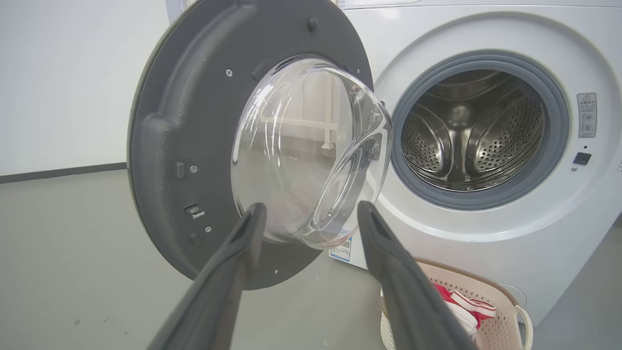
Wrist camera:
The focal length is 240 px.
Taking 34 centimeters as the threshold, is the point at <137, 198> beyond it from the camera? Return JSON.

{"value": false}

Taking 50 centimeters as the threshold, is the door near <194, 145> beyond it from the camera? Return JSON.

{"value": false}

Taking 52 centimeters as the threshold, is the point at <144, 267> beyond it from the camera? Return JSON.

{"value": true}

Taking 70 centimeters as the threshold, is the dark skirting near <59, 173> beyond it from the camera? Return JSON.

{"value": true}

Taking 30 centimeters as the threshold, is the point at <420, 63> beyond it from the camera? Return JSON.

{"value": true}

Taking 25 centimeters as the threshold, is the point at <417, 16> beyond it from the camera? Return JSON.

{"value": true}

